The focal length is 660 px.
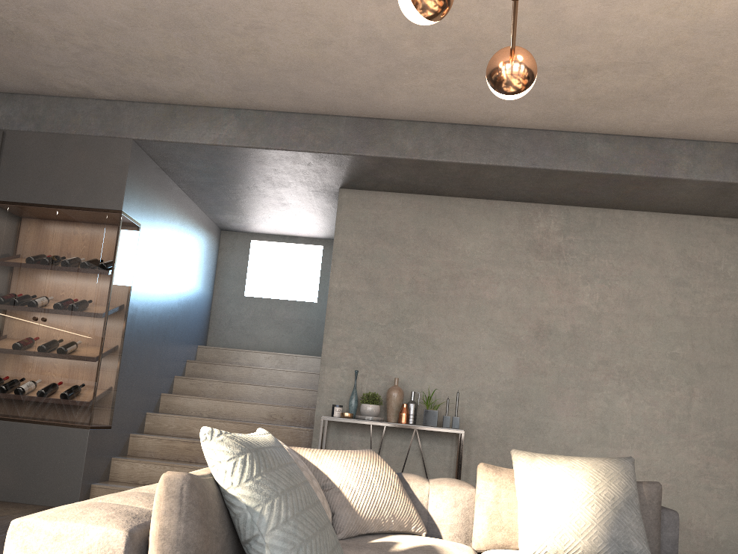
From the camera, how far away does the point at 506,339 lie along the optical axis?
5.37m

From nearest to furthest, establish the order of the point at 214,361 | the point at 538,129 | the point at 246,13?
the point at 246,13, the point at 538,129, the point at 214,361

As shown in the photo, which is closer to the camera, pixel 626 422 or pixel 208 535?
pixel 208 535

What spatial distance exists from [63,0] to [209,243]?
3324mm

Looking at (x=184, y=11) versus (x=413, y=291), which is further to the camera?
(x=413, y=291)

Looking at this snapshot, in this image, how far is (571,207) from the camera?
18.3 ft

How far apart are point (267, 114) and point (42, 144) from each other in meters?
1.75

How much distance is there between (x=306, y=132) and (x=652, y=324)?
3141 mm

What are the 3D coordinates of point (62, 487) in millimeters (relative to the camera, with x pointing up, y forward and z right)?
(-1496, 4593, -2183)

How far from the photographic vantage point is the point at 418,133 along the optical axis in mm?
5006

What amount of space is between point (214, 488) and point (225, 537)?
0.38 feet

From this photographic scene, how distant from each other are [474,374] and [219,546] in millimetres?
4134

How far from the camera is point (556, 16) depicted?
366 centimetres

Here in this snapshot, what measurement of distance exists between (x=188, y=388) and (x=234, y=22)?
3511mm

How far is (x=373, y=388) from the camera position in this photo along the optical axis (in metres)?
5.35

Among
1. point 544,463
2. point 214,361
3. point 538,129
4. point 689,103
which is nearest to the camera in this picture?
point 544,463

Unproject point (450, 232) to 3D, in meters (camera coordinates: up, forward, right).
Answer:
(0.37, 5.59, 0.69)

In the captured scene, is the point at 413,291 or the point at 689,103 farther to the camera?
the point at 413,291

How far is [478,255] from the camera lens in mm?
5539

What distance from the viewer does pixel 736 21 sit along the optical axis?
11.6 feet

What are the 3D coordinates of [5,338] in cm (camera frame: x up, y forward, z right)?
(-45, 487, -268)

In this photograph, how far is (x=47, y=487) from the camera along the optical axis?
15.1 feet

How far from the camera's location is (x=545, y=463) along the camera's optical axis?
8.91ft
